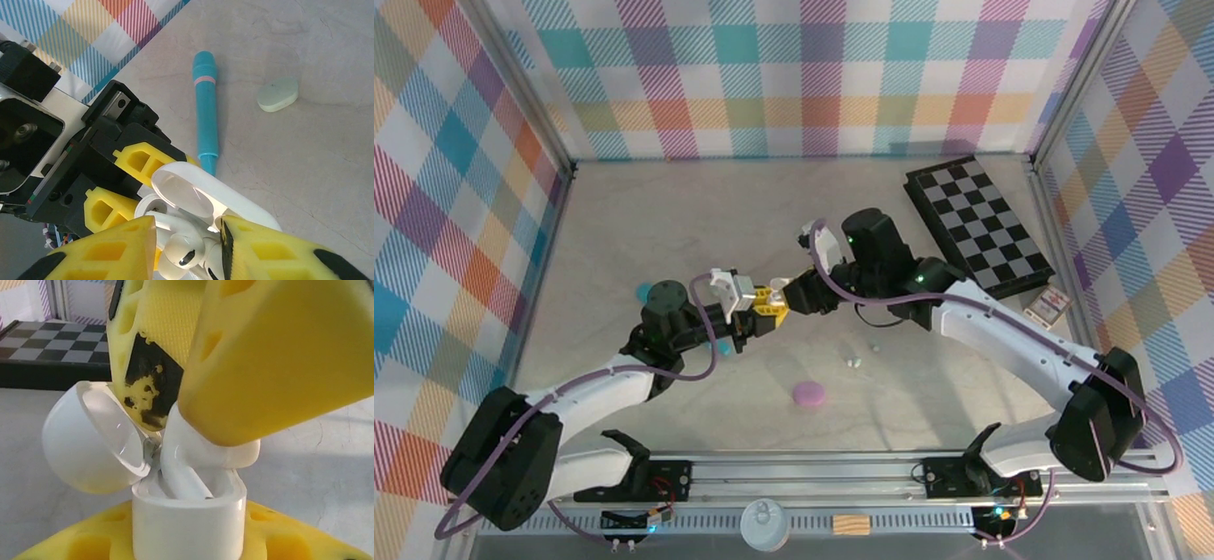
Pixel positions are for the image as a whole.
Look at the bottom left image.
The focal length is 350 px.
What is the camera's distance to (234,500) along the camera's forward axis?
0.196ft

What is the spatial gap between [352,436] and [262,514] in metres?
0.443

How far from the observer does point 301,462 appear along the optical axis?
0.422 metres

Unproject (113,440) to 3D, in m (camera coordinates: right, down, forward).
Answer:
(-0.013, 0.004, 0.062)

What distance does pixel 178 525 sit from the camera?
0.184 ft

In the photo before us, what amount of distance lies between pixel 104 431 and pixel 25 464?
1.233 ft

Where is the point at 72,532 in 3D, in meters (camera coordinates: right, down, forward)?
(-0.023, 0.022, 0.070)

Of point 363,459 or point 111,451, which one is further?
point 363,459

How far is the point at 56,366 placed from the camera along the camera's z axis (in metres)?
0.508

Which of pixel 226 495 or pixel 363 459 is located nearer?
pixel 226 495

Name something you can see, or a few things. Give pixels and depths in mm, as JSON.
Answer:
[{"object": "white charging case", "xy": [186, 529], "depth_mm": 56}, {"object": "white earbud", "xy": [195, 460], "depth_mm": 67}]

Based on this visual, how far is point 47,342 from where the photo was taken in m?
0.569

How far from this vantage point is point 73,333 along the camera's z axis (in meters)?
0.608

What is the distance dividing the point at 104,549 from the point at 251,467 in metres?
0.355

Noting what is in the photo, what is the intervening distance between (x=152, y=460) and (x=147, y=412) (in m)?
0.017

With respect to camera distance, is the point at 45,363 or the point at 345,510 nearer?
the point at 345,510

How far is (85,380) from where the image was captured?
1.707ft

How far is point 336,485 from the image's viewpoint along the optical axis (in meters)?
0.393
